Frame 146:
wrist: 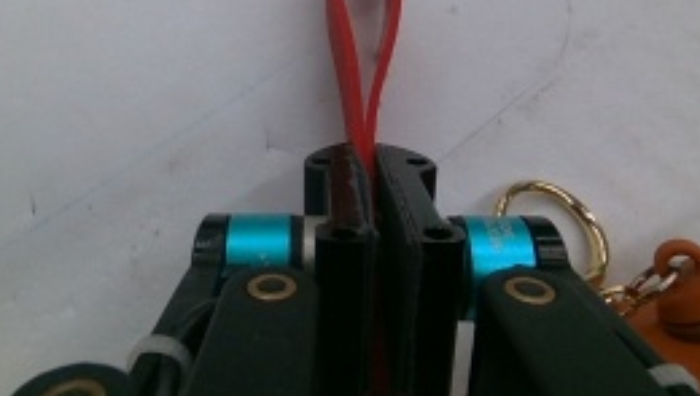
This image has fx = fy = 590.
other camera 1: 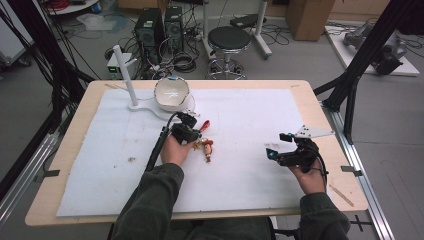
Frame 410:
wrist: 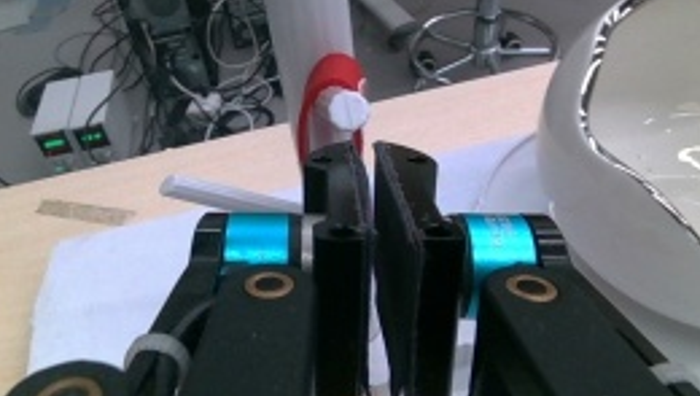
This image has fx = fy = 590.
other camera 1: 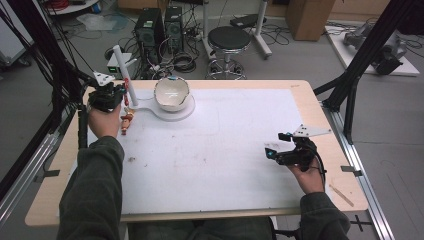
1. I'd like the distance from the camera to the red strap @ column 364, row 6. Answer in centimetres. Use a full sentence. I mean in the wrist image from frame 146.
The picture puts the red strap @ column 364, row 6 at a depth of 13.0 centimetres.
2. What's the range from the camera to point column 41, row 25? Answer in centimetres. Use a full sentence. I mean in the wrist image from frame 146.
The depth of point column 41, row 25 is 12.0 centimetres.
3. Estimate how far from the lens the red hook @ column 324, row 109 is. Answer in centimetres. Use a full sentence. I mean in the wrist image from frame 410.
The z-distance from the camera to the red hook @ column 324, row 109 is 13.5 centimetres.
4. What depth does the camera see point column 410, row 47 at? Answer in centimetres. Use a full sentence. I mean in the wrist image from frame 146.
The distance between the lens and point column 410, row 47 is 12.8 centimetres.
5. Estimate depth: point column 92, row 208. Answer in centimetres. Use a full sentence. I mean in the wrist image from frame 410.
Looking through the camera, point column 92, row 208 is about 34.5 centimetres away.
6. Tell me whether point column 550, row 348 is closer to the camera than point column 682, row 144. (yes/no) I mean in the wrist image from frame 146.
yes
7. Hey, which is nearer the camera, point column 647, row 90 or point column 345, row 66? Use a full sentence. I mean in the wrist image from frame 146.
Of point column 647, row 90 and point column 345, row 66, the lower depth value goes to point column 345, row 66.
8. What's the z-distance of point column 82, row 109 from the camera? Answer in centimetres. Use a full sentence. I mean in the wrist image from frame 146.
The camera sees point column 82, row 109 at a depth of 11.5 centimetres.
